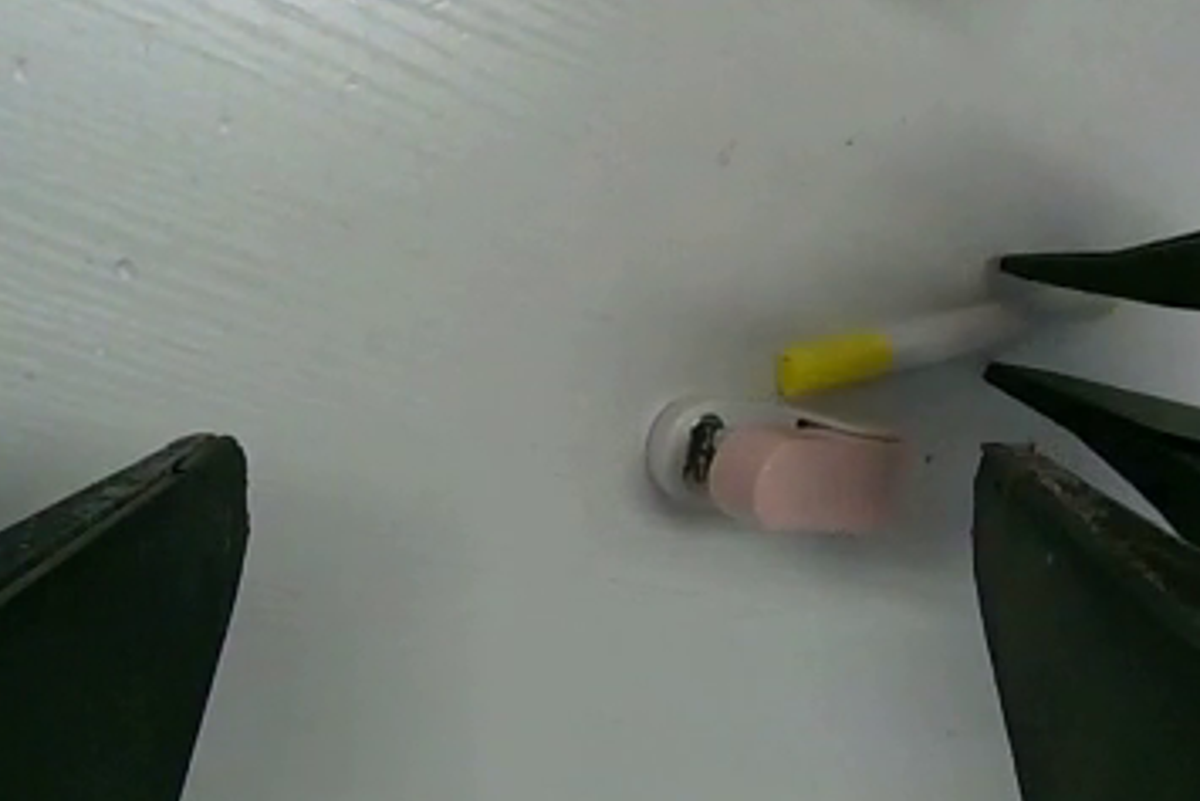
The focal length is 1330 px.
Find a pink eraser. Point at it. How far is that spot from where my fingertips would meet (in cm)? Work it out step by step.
Where the fingertips would meet: at (602, 470), depth ≈ 14.9 cm
Pink eraser: at (785, 478), depth ≈ 30.6 cm
Forward = object depth − fingertip depth = 30.6 − 14.9 = 15.7 cm
Right of the fingertips ≈ 3.6 cm
Down from the fingertips ≈ 2.0 cm
Distance = √(forward² + right² + down²) = √(15.7² + 3.6² + 2.0²) = 16.2 cm
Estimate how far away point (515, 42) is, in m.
0.295
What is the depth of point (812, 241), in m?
0.348
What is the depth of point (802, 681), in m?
0.373
